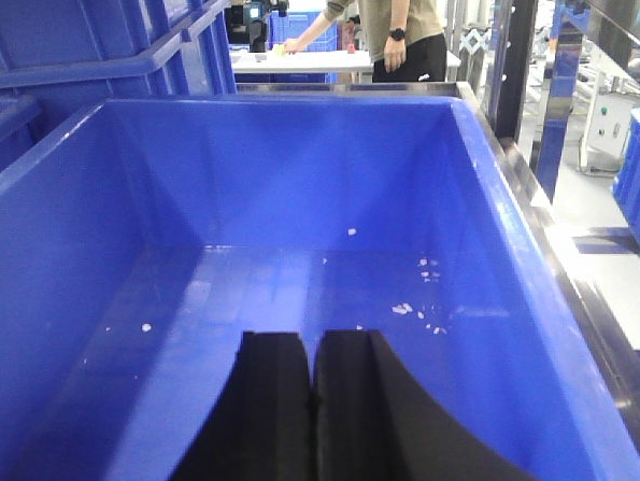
[request] Find the depth of the point at column 435, row 206. Say it as you would aloud.
[reply] Fifty-two centimetres
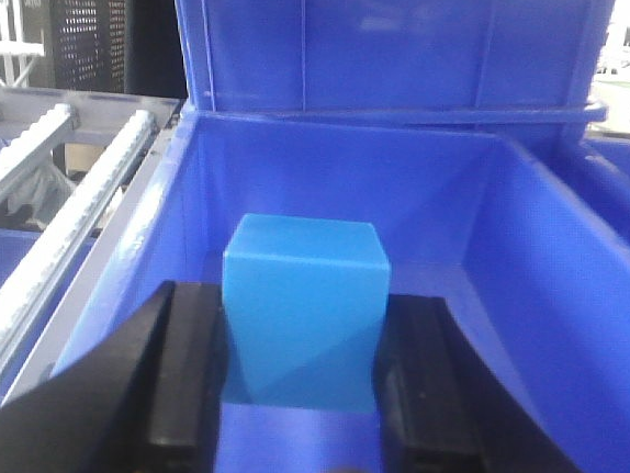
[request] Find the depth of the point at column 171, row 69. Say it as you would aloud.
[reply] One hundred five centimetres
